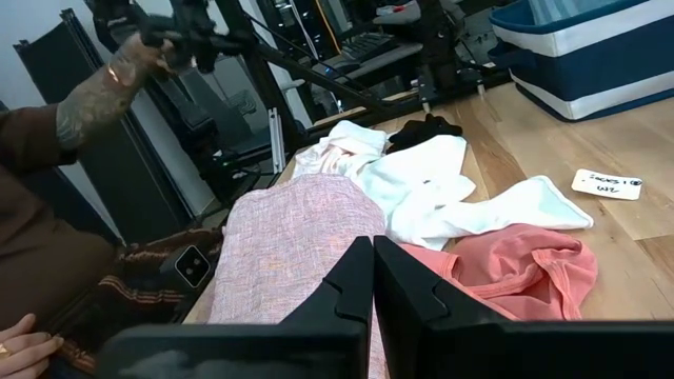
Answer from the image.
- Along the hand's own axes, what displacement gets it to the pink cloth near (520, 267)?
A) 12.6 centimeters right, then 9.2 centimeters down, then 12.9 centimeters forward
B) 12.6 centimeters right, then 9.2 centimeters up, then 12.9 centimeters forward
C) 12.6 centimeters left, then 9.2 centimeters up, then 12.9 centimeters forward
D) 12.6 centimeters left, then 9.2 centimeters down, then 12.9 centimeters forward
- A)
